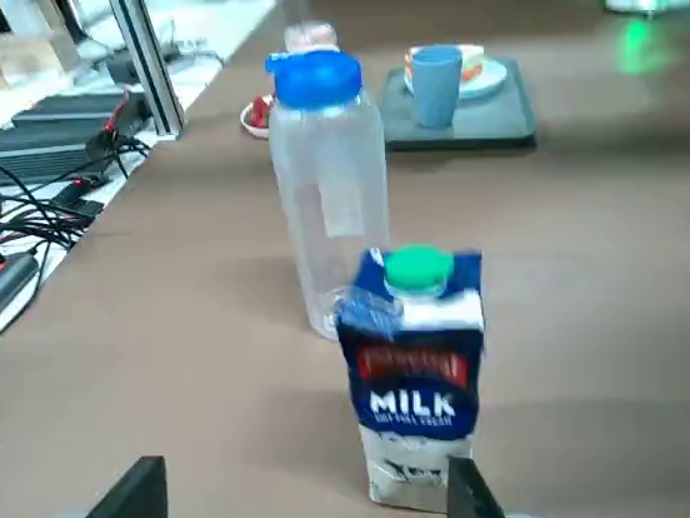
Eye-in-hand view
Question: Measure how far the milk is from the gripper's fingertips. A rough figure will do.
Answer: 12cm

Question: Does the TCP fall short of the bottle after 20cm along its heading? Return a boolean.
Answer: true

